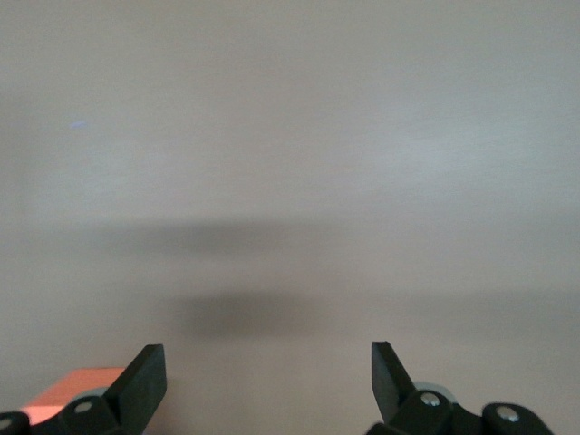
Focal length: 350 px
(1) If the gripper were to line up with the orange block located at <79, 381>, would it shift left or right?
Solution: left
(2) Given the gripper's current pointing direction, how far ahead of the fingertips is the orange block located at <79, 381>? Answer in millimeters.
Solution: 145
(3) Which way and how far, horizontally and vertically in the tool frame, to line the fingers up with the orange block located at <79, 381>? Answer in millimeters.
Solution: left: 183 / down: 107
